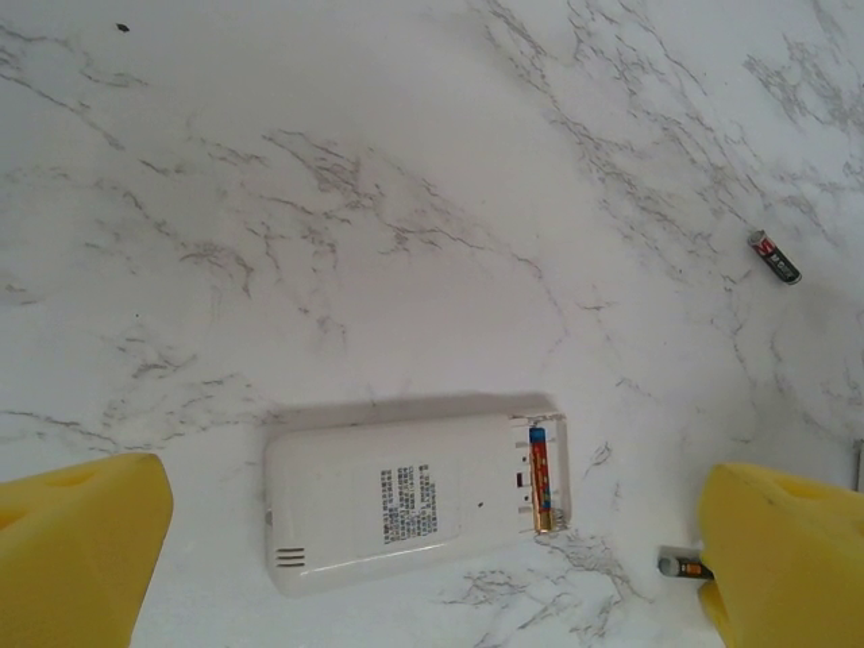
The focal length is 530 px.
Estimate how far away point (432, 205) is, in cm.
22.6
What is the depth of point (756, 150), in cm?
33.1
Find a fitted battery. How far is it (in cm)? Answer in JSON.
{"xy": [540, 479], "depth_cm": 21.8}
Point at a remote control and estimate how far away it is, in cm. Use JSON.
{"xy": [417, 493], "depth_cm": 19.1}
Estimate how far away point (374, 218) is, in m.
0.213
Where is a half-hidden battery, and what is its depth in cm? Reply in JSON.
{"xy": [682, 566], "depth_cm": 25.8}
